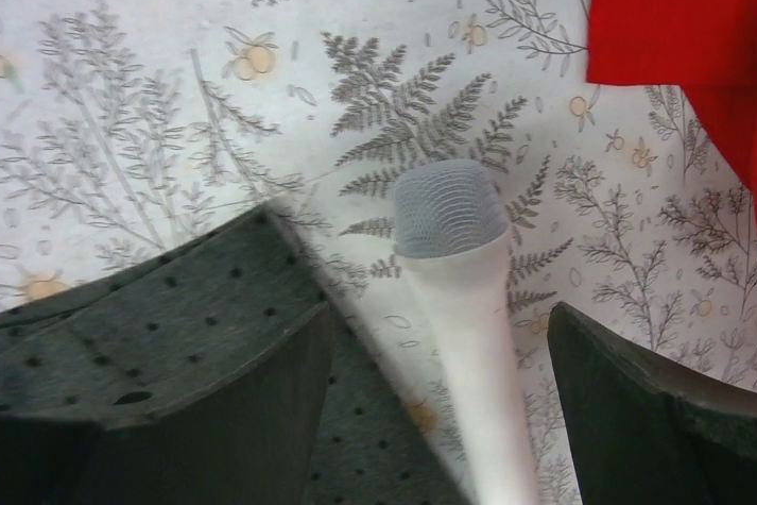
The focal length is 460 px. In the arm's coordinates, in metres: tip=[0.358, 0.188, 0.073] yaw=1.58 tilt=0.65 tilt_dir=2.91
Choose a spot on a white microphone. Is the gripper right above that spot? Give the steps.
White microphone: pixel (452, 225)
Going straight down, the gripper lands at: (428, 286)
Offset right in the picture ≈ 0.008 m
Offset up in the picture ≈ 0.023 m
Picture right, in the arm's axes = (cos(yaw), sin(yaw)) = (cos(1.58), sin(1.58)) = (-0.009, 1.000)
Picture up, in the arm's axes = (-sin(yaw), cos(yaw)) = (-1.000, -0.009)
Move = offset right × picture right + offset up × picture up = 0.008 × (-0.009, 1.000) + 0.023 × (-1.000, -0.009) = (-0.023, 0.008) m
Target = tip + move = (0.358, 0.188) + (-0.023, 0.008) = (0.335, 0.196) m
Length of the move = √((-0.023)² + 0.008²) = 0.024 m
Lined up (within 0.02 m)? 0.024 ≥ 0.02, so no
